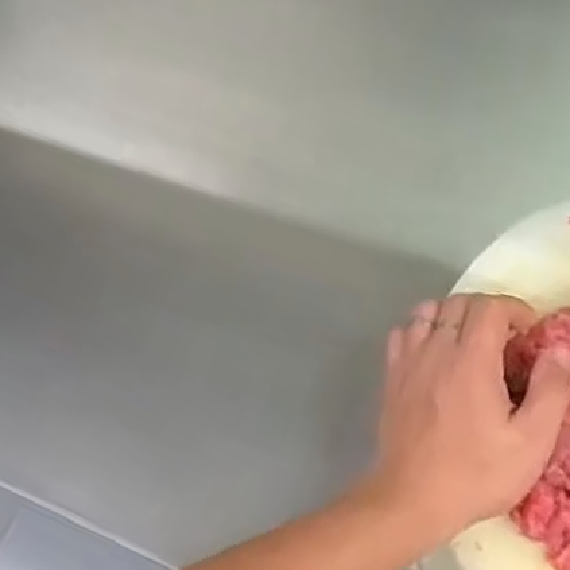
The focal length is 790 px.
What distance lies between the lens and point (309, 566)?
0.393 metres

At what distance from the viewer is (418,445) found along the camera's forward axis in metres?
0.447

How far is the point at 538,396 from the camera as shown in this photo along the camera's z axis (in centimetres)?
45.3

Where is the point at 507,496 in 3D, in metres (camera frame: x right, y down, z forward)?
(0.116, 0.110, 0.437)

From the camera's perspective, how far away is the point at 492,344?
45.8 centimetres

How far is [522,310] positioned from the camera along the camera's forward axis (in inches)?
19.16

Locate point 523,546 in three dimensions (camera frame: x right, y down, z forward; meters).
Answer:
(0.134, 0.147, 0.476)

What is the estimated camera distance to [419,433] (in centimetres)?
45.0

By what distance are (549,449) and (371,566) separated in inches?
4.51

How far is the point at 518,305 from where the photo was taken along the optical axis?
483mm

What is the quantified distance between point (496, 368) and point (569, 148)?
556mm

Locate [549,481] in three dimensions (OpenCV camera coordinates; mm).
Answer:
(145, 107, 460)

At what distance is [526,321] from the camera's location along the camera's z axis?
506mm

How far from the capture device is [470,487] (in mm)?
433
